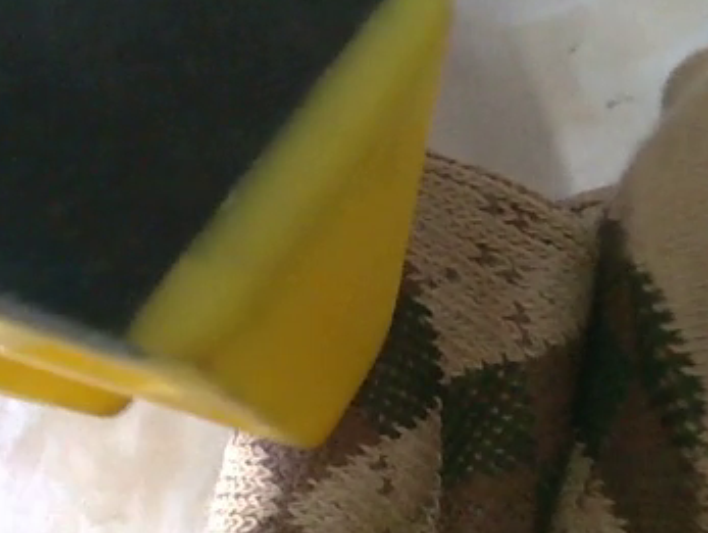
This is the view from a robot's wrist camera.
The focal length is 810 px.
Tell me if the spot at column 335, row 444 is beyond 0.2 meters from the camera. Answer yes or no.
No.

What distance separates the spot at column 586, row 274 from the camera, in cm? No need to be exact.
10 centimeters.

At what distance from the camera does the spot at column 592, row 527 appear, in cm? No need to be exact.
9 centimeters.

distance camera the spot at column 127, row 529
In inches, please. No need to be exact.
5 inches.

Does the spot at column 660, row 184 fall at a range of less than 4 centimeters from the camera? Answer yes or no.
No.

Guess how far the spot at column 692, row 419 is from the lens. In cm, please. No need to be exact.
8 centimeters.

